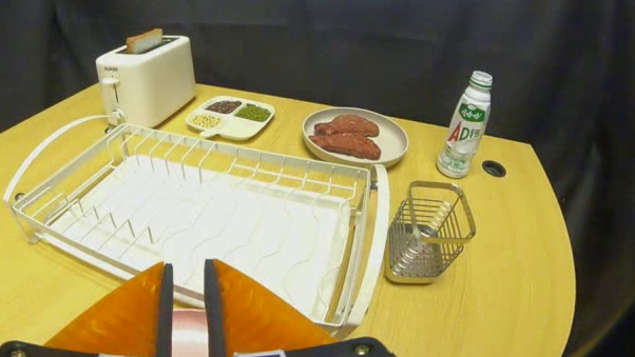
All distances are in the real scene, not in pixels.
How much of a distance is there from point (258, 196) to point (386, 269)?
209mm

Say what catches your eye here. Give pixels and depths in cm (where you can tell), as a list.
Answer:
- pink plate [190,348]
- wooden table [506,325]
- white toaster [145,78]: 53.8 cm
- wire basket [428,232]
- white wire dish rack [33,211]
- small divided tray [229,118]: 66.3 cm

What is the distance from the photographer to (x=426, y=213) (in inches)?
18.55

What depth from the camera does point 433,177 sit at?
1.917ft

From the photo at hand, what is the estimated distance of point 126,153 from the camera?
0.494m

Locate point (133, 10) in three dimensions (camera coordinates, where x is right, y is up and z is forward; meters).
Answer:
(-0.472, 0.532, 0.736)

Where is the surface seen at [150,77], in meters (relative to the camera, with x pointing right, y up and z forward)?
(-0.300, 0.213, 0.553)

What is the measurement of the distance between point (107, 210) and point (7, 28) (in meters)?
0.859

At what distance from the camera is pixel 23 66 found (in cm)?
72.9

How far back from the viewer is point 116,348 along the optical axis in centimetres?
7.5

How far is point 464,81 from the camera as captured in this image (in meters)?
0.718

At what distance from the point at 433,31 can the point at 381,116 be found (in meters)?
0.251

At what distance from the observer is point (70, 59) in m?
0.854

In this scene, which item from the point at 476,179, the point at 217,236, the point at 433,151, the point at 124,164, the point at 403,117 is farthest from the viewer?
the point at 403,117

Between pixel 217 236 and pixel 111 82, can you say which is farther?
pixel 111 82

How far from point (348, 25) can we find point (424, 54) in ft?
0.611

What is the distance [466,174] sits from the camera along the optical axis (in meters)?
0.591

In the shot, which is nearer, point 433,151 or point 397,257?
point 397,257
